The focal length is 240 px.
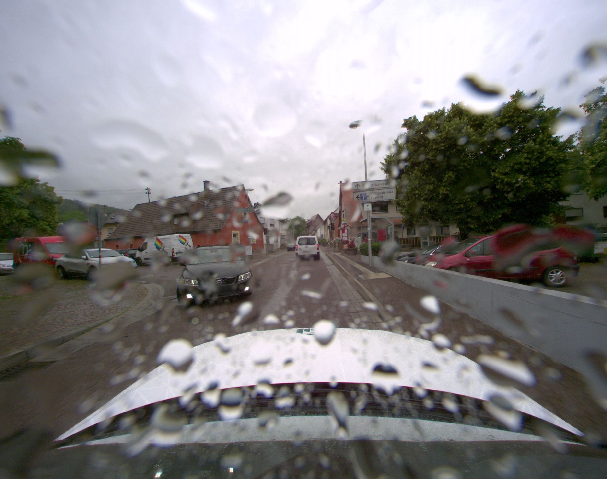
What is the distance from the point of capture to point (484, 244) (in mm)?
7011

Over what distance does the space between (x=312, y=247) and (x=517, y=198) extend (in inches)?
495

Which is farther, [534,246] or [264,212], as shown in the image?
[264,212]

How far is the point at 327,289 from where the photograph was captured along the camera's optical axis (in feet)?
23.8

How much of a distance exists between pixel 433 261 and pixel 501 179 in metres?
7.34

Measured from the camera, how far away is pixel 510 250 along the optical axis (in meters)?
8.01

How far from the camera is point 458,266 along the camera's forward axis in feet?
24.1

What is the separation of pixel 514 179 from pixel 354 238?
11.6 metres

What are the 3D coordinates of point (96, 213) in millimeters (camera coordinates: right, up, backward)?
(-7855, 980, -9339)

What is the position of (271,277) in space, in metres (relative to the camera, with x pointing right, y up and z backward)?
(-1.28, -1.53, -9.81)

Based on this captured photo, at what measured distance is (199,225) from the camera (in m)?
24.6

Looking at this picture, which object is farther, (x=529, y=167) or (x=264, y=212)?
(x=264, y=212)

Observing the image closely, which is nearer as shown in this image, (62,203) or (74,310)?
(74,310)

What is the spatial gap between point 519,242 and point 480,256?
1.88 meters

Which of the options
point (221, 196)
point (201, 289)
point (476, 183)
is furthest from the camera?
point (221, 196)

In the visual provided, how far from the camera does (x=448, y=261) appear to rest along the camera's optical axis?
7.22 m

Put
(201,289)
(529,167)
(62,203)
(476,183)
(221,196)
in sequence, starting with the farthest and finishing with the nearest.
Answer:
1. (62,203)
2. (221,196)
3. (476,183)
4. (529,167)
5. (201,289)

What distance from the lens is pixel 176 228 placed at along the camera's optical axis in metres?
26.3

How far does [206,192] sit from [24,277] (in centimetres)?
1565

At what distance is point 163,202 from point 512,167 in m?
35.0

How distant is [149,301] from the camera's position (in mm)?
6716

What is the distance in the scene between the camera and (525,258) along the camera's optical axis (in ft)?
21.7

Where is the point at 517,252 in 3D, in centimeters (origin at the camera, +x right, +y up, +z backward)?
(626, -37, -669)
